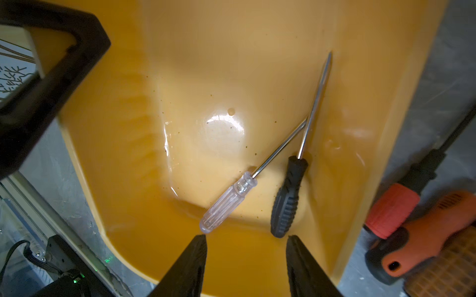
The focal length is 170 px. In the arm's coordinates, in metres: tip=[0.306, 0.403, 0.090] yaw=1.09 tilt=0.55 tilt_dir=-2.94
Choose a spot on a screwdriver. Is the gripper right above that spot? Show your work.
Screwdriver: pixel (230, 199)
Spot straight below the gripper: (266, 203)
Offset right in the image ~ -0.029 m
Offset up in the image ~ 0.005 m
Image right, in the arm's axes = (cos(yaw), sin(yaw)) = (cos(1.09), sin(1.09)) = (0.462, 0.887)
Image up, in the arm's axes = (-sin(yaw), cos(yaw)) = (-0.887, 0.462)
Move = offset right * image right + offset up * image up = -0.029 * (0.462, 0.887) + 0.005 * (-0.887, 0.462) = (-0.018, -0.023) m
Goal = tip + move = (0.306, 0.403) + (-0.018, -0.023) = (0.288, 0.380) m
Length of the move = sqrt((-0.018)**2 + (-0.023)**2) = 0.029 m
Lined up (within 0.02 m)? 0.029 >= 0.02, so no
